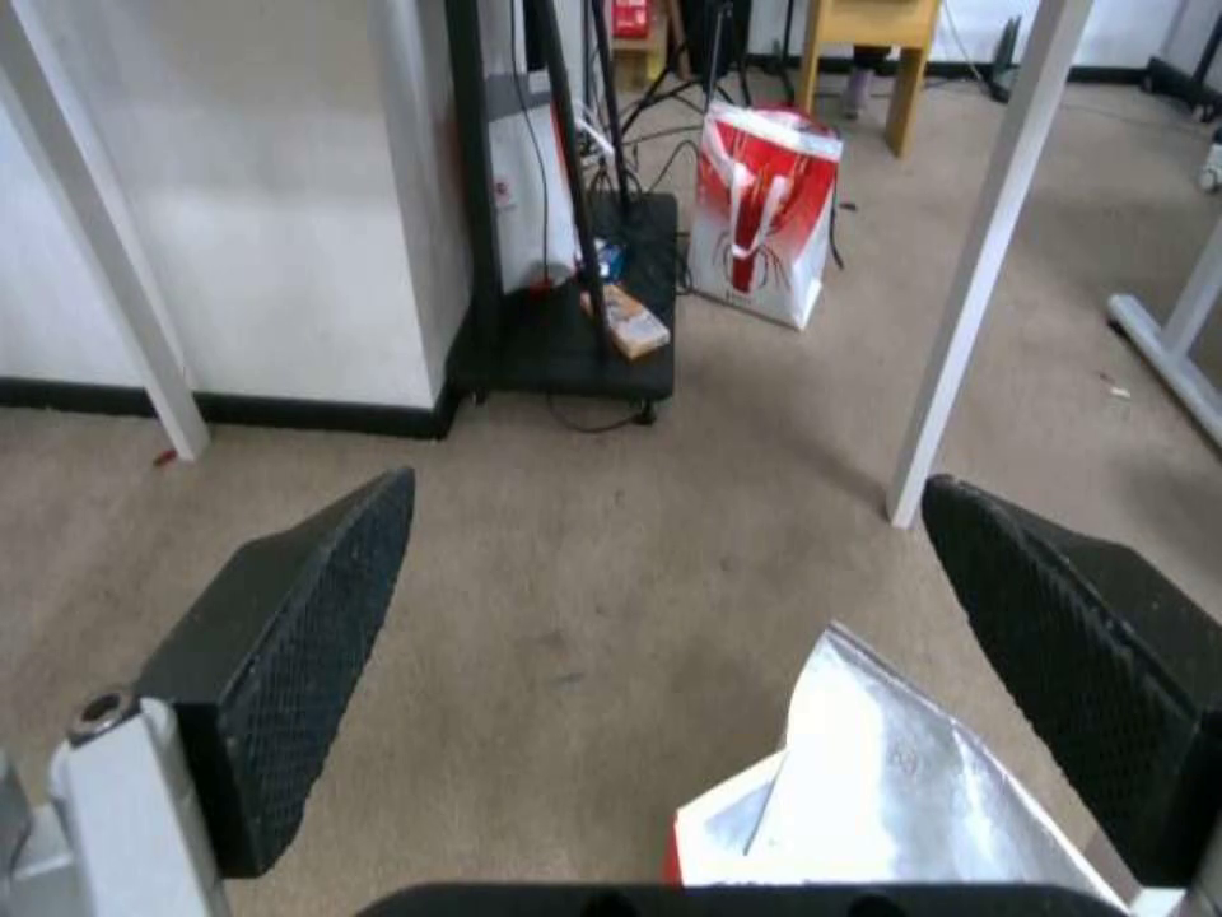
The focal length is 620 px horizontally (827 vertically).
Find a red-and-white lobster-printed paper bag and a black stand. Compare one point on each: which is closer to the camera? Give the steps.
Red-and-white lobster-printed paper bag: at (770, 163), depth ≈ 125.6 cm
Black stand: at (1165, 78), depth ≈ 251.2 cm
Comparison: 125.6 < 251.2
Closer to the camera: red-and-white lobster-printed paper bag
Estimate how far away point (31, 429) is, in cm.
112.8
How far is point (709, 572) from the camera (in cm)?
94.9
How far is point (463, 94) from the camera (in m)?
0.958
